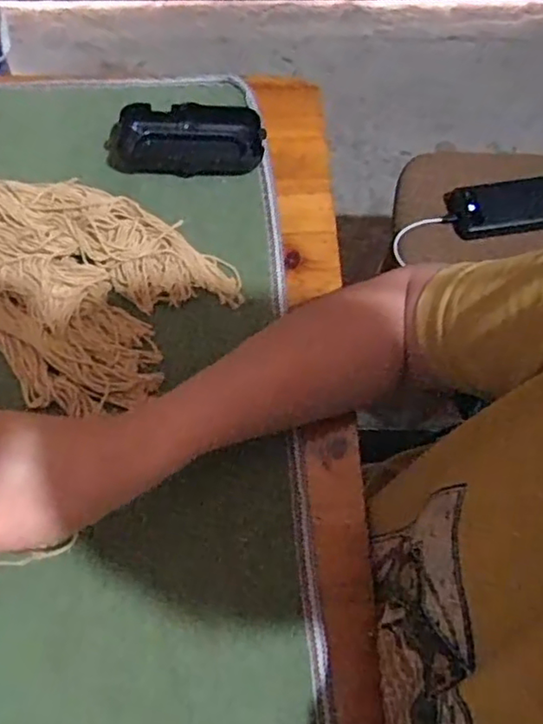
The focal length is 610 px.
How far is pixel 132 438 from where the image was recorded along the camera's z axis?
300mm

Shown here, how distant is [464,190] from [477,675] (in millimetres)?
695

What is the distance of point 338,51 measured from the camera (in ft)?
4.865

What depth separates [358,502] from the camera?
407 millimetres

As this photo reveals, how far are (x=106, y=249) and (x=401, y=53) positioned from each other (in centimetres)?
134.6

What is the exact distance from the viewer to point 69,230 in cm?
42.9

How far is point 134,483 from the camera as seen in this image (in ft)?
0.968

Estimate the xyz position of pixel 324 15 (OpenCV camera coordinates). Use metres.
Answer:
(0.134, -0.883, 1.511)

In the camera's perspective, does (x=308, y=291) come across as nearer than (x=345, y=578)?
No

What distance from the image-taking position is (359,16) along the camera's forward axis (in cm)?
151.8

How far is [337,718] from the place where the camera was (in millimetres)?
360

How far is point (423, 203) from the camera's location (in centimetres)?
83.2

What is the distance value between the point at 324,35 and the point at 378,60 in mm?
153

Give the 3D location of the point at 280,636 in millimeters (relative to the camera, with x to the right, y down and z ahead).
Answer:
(5, 162, 371)

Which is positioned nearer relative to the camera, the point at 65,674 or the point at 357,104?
the point at 65,674

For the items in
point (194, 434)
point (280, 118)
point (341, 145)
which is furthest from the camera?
point (341, 145)

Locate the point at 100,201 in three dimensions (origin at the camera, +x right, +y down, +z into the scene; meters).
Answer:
(-0.122, -0.114, 0.426)

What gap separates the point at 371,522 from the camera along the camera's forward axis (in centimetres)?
40.5

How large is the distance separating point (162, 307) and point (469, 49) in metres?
1.429

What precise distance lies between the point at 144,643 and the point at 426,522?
0.180m

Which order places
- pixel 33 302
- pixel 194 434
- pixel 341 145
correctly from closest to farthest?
pixel 194 434 < pixel 33 302 < pixel 341 145

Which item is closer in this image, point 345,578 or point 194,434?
point 194,434

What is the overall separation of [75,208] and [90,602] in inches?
10.34
